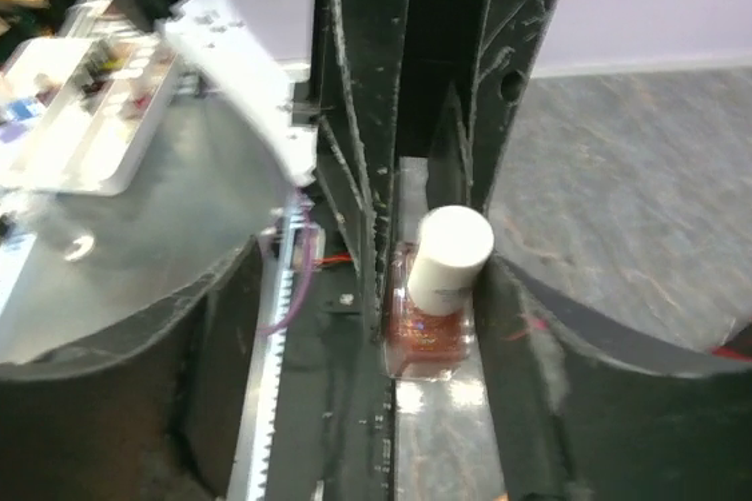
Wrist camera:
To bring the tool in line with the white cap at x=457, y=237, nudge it right.
